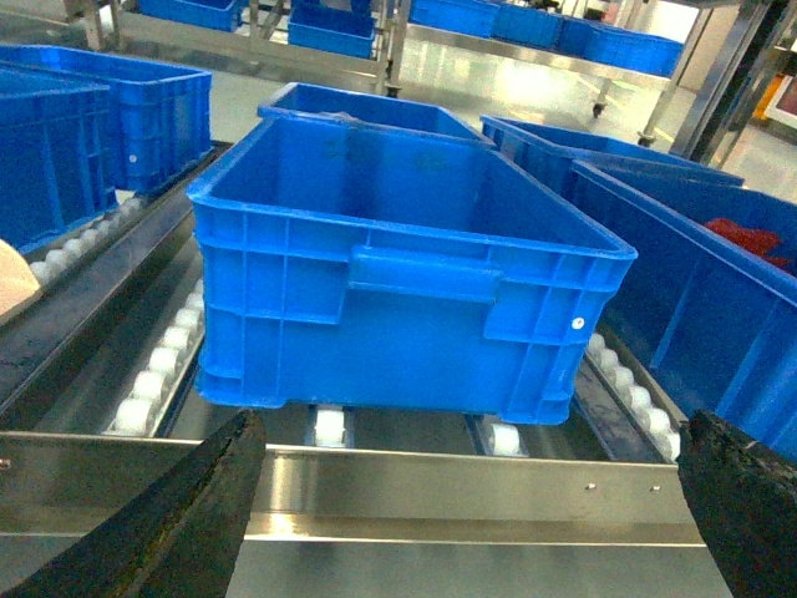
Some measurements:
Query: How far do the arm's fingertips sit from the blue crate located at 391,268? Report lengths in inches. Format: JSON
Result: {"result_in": 9.2}
